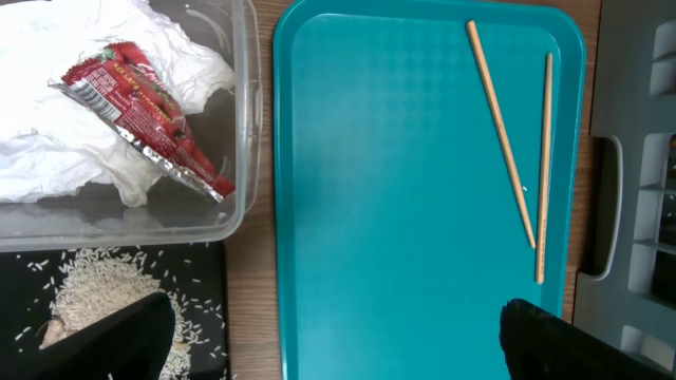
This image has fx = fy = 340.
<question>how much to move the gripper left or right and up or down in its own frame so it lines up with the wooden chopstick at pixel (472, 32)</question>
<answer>Right by 0.13 m, then up by 0.06 m.</answer>
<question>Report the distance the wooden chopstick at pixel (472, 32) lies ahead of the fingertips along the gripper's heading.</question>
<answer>0.28 m.</answer>
